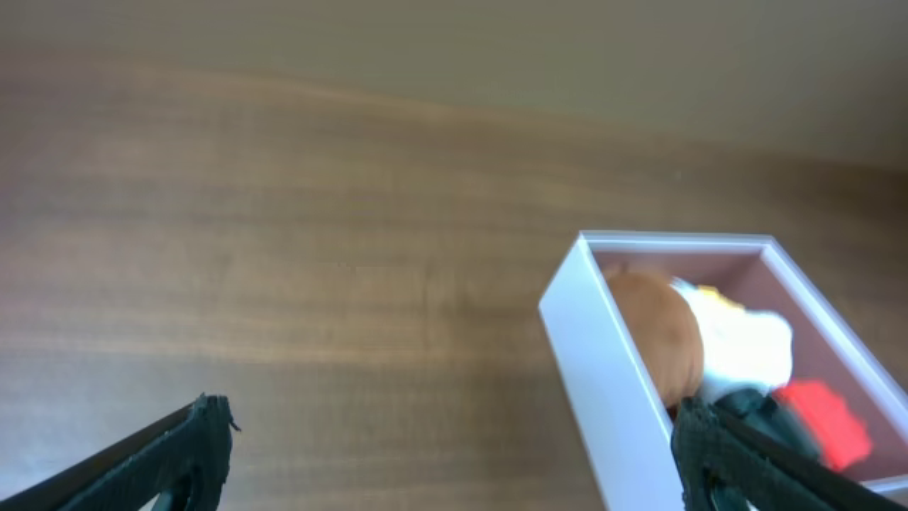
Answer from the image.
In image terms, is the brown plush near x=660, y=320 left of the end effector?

No

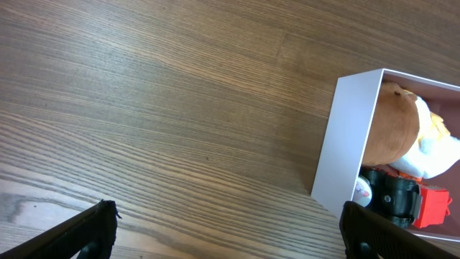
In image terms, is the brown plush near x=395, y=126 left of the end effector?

No

